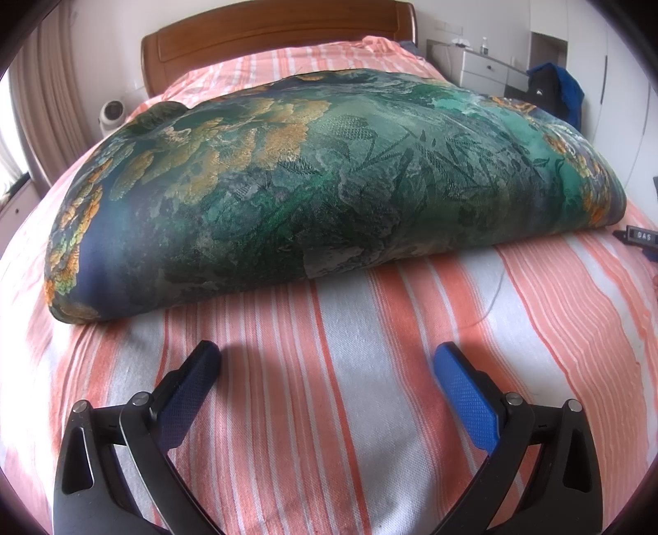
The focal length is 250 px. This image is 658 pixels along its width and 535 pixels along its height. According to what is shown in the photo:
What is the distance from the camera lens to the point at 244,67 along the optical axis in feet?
3.039

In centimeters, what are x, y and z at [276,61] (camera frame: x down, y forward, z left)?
(-106.3, 93.4, 25.0)

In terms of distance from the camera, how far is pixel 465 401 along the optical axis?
0.081 metres

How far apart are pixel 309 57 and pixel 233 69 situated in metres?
0.398

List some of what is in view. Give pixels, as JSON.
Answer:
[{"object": "bed", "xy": [370, 411]}, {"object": "folded green floral quilt", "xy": [321, 181]}]

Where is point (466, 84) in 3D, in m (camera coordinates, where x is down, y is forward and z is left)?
(-1.226, 1.124, -0.910)

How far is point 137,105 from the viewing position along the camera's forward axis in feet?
3.718

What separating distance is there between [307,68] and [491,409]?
1.275 meters

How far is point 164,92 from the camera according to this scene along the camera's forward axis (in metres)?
1.106

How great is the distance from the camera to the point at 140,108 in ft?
3.381

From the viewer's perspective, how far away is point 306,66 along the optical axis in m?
0.898

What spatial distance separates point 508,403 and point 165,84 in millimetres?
2016

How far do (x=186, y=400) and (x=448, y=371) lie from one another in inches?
4.15

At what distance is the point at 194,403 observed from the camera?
80 mm

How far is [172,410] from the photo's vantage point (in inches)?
2.50
